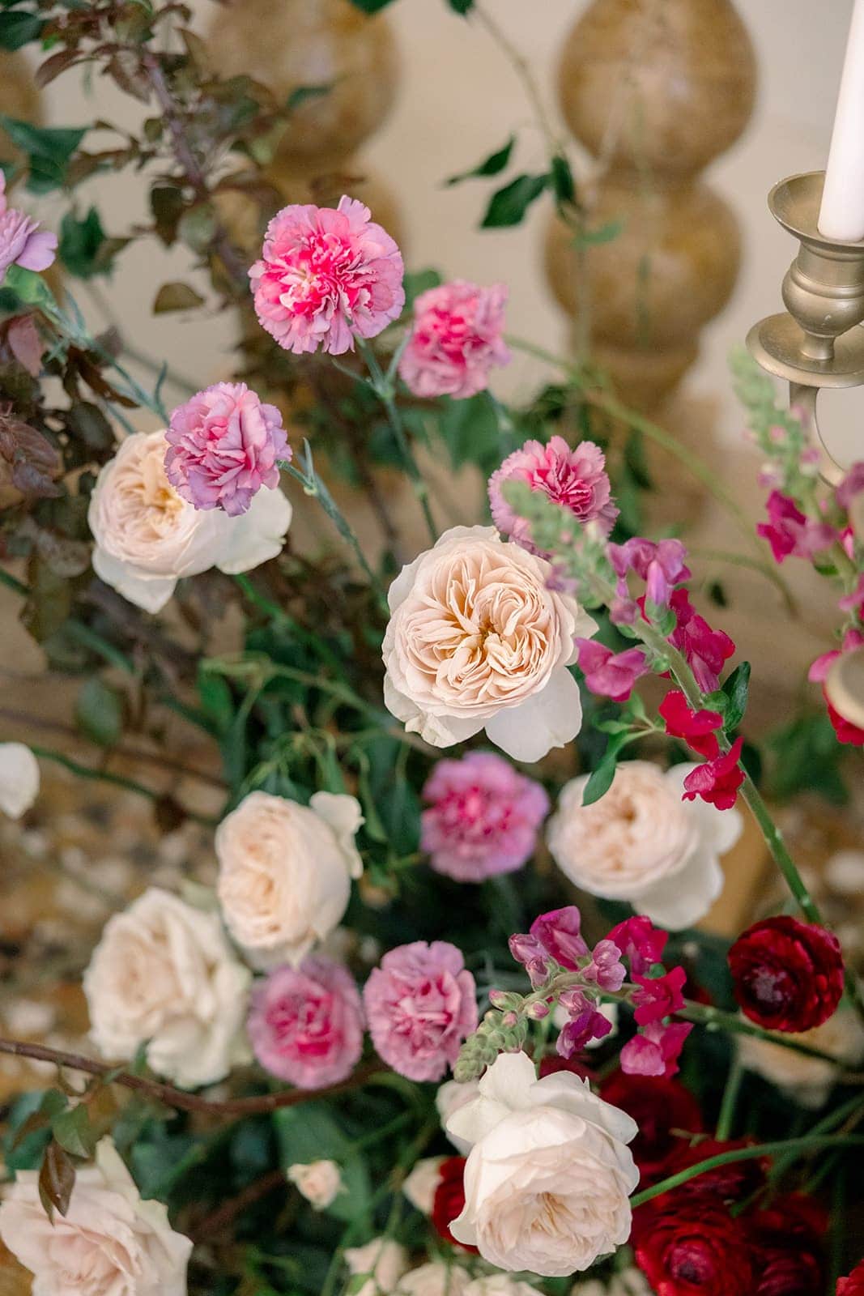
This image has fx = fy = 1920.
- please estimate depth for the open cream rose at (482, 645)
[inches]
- 30.0 in
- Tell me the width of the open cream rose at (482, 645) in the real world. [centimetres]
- 9.5 cm
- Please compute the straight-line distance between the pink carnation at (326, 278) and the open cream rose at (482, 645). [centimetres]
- 16.1 cm
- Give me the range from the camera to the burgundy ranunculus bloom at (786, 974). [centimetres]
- 85.2 cm
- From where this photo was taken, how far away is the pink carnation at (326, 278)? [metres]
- 0.773 m
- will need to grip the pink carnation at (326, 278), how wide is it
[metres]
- 0.063 m
